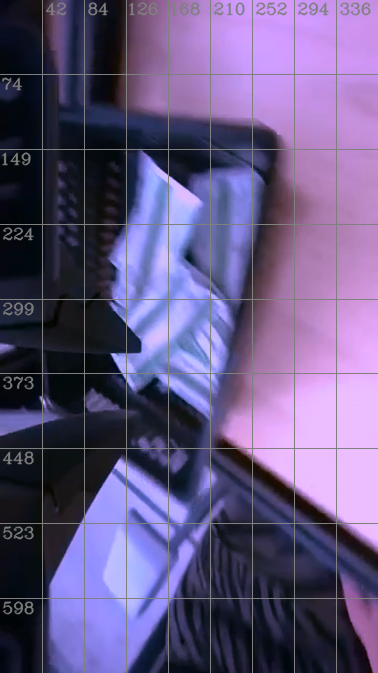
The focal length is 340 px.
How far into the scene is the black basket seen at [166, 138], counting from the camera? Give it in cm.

~12.7 centimetres

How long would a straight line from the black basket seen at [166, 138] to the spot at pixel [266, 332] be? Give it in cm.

~10.8 centimetres

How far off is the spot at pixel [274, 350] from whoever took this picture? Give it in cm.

~19.1 centimetres

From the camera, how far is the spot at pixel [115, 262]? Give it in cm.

~19.2 centimetres

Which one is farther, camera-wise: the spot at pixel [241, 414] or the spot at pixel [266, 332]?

the spot at pixel [241, 414]

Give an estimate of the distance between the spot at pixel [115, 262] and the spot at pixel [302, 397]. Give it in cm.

~13.0 centimetres

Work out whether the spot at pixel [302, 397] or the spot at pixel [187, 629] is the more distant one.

the spot at pixel [187, 629]

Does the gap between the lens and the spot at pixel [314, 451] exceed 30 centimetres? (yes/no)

no

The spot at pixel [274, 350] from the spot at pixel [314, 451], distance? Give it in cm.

~6.6 centimetres

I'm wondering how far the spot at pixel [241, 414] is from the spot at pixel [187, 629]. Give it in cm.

~48.8 centimetres

